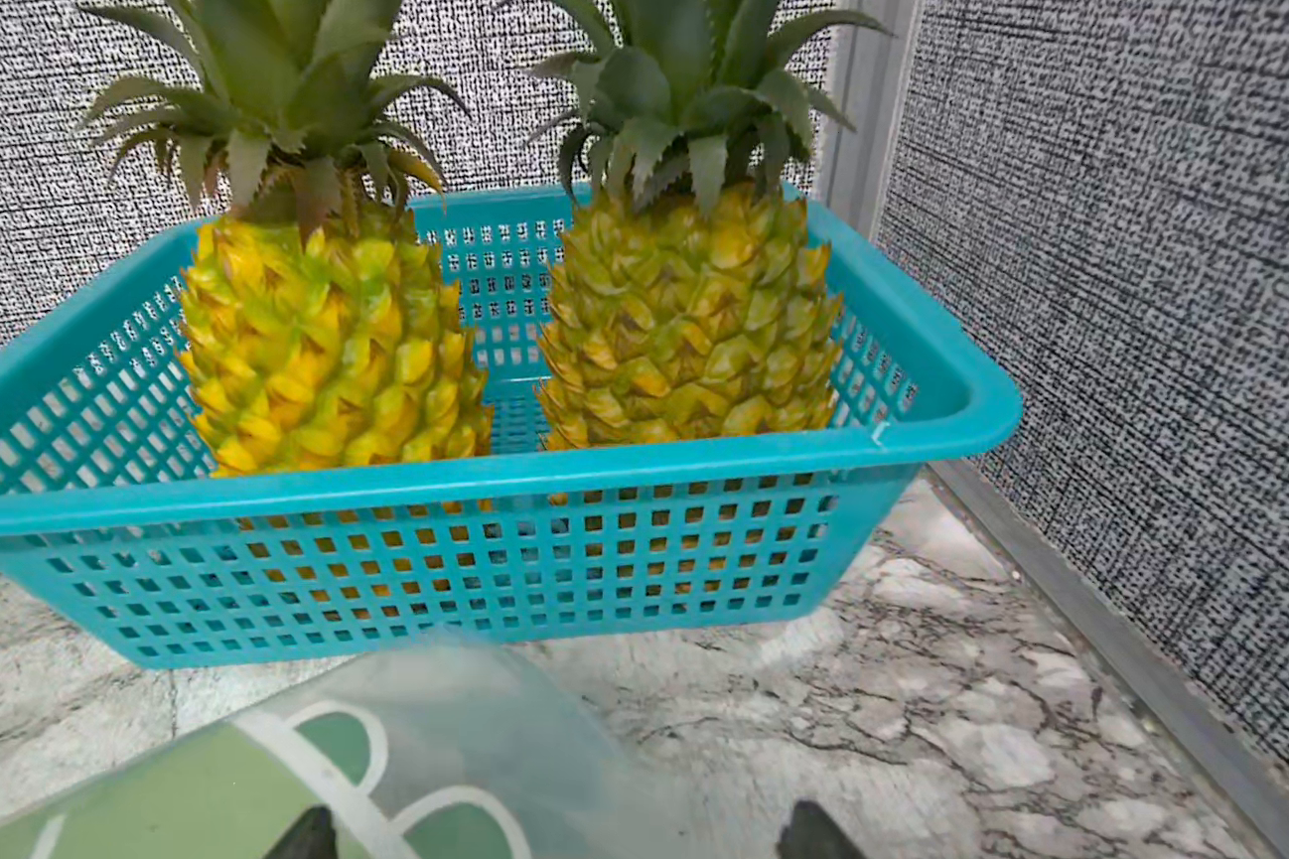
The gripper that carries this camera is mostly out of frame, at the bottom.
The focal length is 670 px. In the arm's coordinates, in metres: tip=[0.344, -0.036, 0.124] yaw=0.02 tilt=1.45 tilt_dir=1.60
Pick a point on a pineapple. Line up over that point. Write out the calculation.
Pineapple: pixel (331, 350)
Spot straight below the gripper: below the image
Offset right in the image ≈ -0.075 m
Offset up in the image ≈ 0.145 m
Image right, in the arm's axes = (cos(yaw), sin(yaw)) = (cos(0.02), sin(0.02)) = (1.000, 0.020)
Image up, in the arm's axes = (-sin(yaw), cos(yaw)) = (-0.020, 1.000)
Move = offset right × image right + offset up × image up = -0.075 × (1.000, 0.020) + 0.145 × (-0.020, 1.000) = (-0.078, 0.143) m
New position = tip + move = (0.344, -0.036) + (-0.078, 0.143) = (0.266, 0.107) m
Distance to move = √((-0.078)² + 0.143²) = 0.163 m
Already lined up (within 0.02 m)? 0.163 ≥ 0.02, so no
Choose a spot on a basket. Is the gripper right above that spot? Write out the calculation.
Basket: pixel (231, 556)
Spot straight below the gripper: below the image
Offset right in the image ≈ -0.112 m
Offset up in the image ≈ 0.112 m
Image right, in the arm's axes = (cos(yaw), sin(yaw)) = (cos(0.02), sin(0.02)) = (1.000, 0.020)
Image up, in the arm's axes = (-sin(yaw), cos(yaw)) = (-0.020, 1.000)
Move = offset right × image right + offset up × image up = -0.112 × (1.000, 0.020) + 0.112 × (-0.020, 1.000) = (-0.114, 0.110) m
New position = tip + move = (0.344, -0.036) + (-0.114, 0.110) = (0.230, 0.074) m
Distance to move = √((-0.114)² + 0.110²) = 0.158 m
Lined up (within 0.02 m)? 0.158 ≥ 0.02, so no
